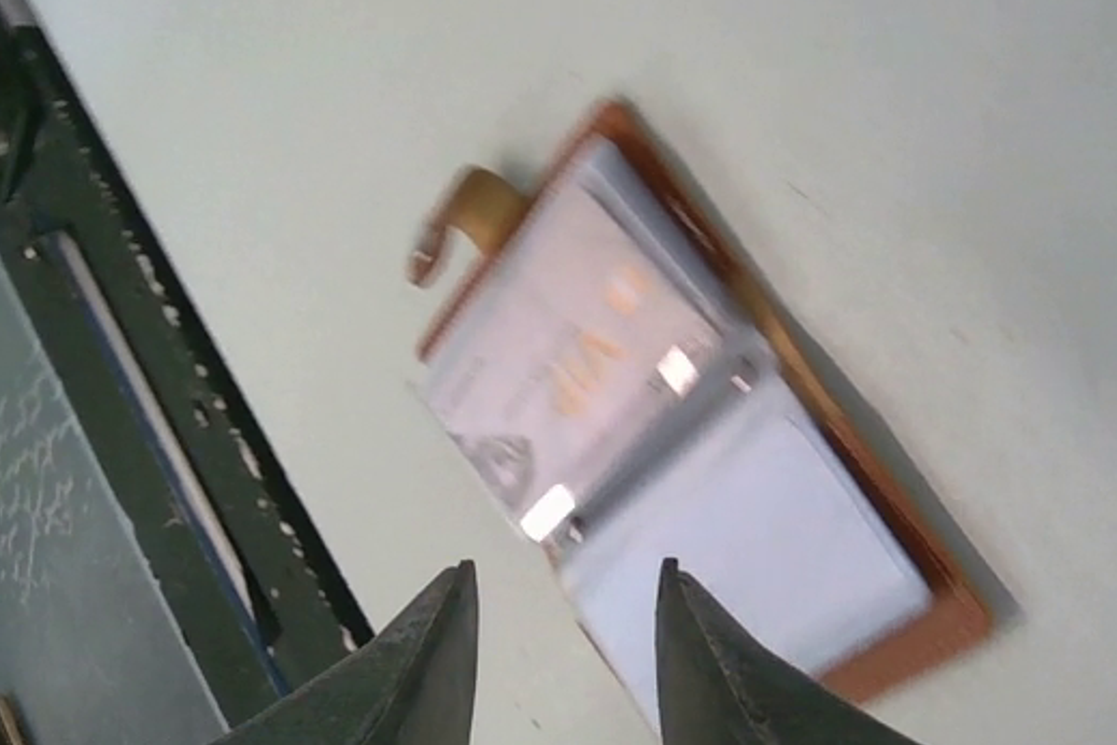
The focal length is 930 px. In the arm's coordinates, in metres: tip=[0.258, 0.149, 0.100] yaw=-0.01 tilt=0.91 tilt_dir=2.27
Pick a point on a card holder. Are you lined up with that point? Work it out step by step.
Card holder: at (614, 358)
Where the gripper would land, going straight down: (799, 488)
Gap right in the picture: about -0.049 m
Gap up in the picture: about 0.026 m
Picture right, in the arm's axes = (cos(yaw), sin(yaw)) = (cos(-0.01), sin(-0.01)) = (1.000, -0.010)
Picture up, in the arm's axes = (-sin(yaw), cos(yaw)) = (0.010, 1.000)
Move = gap right * picture right + gap up * picture up = -0.049 * (1.000, -0.010) + 0.026 * (0.010, 1.000) = (-0.049, 0.026) m
Goal = tip + move = (0.258, 0.149) + (-0.049, 0.026) = (0.209, 0.175) m
Distance to move = sqrt((-0.049)^2 + 0.026^2) = 0.055 m
Lined up (within 0.02 m)? 0.055 >= 0.02, so no
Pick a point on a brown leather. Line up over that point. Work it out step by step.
Brown leather: at (950, 627)
Where the gripper would land, going straight down: (799, 488)
Gap right in the picture: about 0.035 m
Gap up in the picture: about -0.027 m
Picture right, in the arm's axes = (cos(yaw), sin(yaw)) = (cos(-0.01), sin(-0.01)) = (1.000, -0.010)
Picture up, in the arm's axes = (-sin(yaw), cos(yaw)) = (0.010, 1.000)
Move = gap right * picture right + gap up * picture up = 0.035 * (1.000, -0.010) + (-0.027) * (0.010, 1.000) = (0.035, -0.027) m
Goal = tip + move = (0.258, 0.149) + (0.035, -0.027) = (0.293, 0.122) m
Distance to move = sqrt(0.035^2 + (-0.027)^2) = 0.044 m
Lined up before moving (within 0.02 m)? 0.044 >= 0.02, so no
